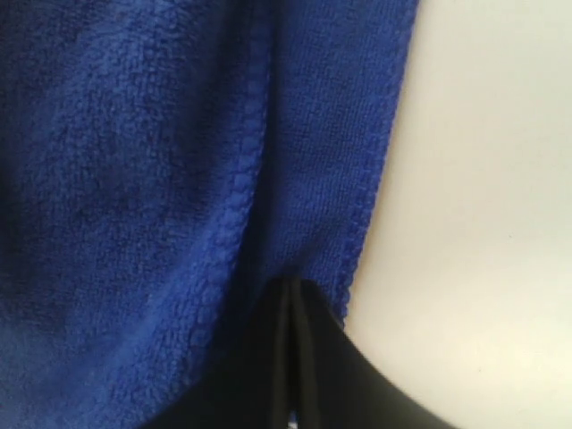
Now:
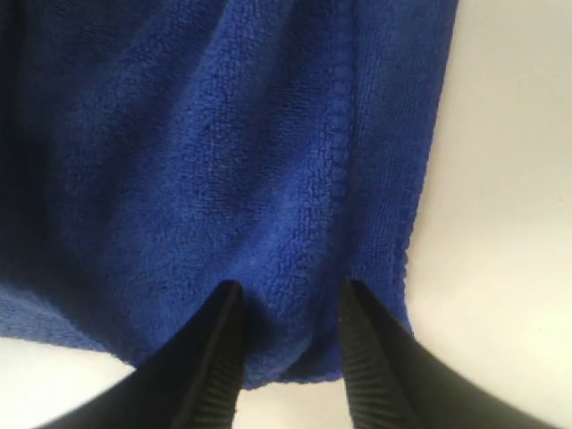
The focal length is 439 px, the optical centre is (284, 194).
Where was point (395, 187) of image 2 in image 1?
[343, 213]
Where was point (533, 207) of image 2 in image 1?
[480, 243]
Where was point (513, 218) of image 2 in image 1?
[460, 253]
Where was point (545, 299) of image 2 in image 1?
[485, 339]
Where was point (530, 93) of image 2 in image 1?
[486, 124]
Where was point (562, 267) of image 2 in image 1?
[504, 306]
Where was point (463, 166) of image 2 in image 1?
[414, 195]
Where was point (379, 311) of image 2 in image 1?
on the gripper
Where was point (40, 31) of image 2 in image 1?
out of view
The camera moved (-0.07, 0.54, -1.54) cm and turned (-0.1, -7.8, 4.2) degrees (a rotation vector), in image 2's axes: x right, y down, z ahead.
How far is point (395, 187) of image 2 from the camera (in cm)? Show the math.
Match in image 1: (343, 213)
Lens distortion: small
With the camera's turn undone = (343, 213) rotated by (0.1, 7.8, -4.2) degrees = (407, 206)
Parallax in y = 206 - 187 = 19 px
Pixels from centre = 206 - 194 = 12 px
Depth = (focal length · move down - pixels from centre · move ahead) / parallax = (439 · 0.54 - 12 · (-1.54)) / 19 = (237.06 - (-18.48)) / 19 = 255.54 / 19 = 13.4 cm
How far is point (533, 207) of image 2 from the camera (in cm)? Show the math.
Match in image 1: (480, 243)
Lens distortion: small
With the camera's turn undone = (480, 243) rotated by (0.1, 7.8, -4.2) degrees = (560, 228)
Parallax in x = 560 - 533 = 27 px
Pixels from centre = 560 - 284 = 276 px
Depth = (focal length · move right - pixels from centre · move ahead) / parallax = (439 · (-0.07) - 276 · (-1.54)) / 27 = (-30.73 - (-425.04)) / 27 = 394.31 / 27 = 14.6 cm
